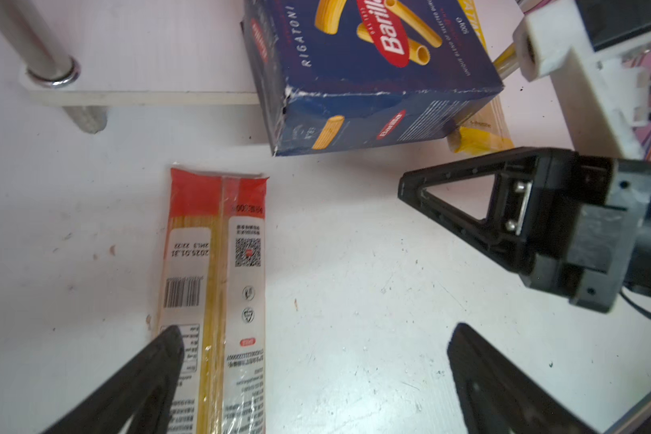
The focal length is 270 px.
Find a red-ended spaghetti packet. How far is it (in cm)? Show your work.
Position in the image: (211, 292)
Endpoints: (160, 301), (264, 301)
Size in the image = 264 − 160 = 104 px
True size ≈ 8.0 cm
Distance from the camera = focal length × true size / size in the image = 270 × 8.0 / 104 = 20.8 cm
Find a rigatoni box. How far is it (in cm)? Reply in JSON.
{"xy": [371, 65], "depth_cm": 19.9}
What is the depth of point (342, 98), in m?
0.18
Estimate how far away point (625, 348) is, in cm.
35.7
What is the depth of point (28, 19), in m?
0.16
